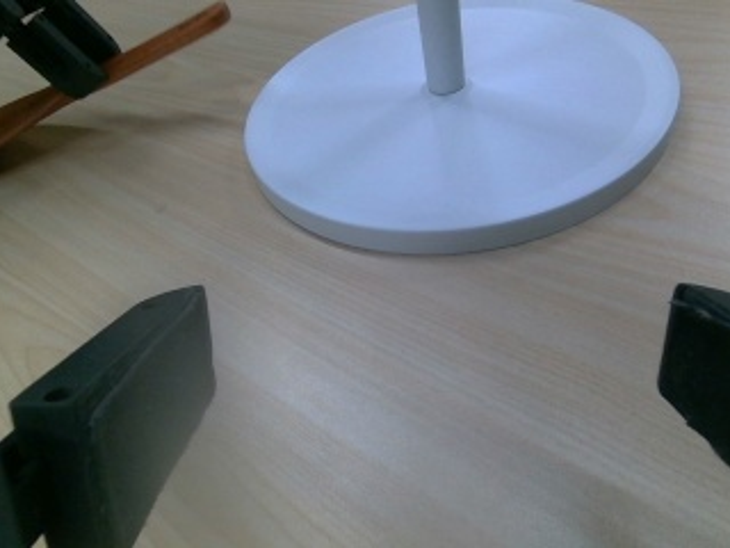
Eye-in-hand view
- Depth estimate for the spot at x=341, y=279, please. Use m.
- Looks like 0.190 m.
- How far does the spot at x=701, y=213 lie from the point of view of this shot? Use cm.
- I'd say 17.3 cm.
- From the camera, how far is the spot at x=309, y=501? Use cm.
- 13.9 cm, roughly.
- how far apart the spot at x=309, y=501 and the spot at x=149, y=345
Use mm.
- I'd say 87 mm.
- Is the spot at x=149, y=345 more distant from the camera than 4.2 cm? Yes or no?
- Yes.
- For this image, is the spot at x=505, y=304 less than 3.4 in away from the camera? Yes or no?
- No.
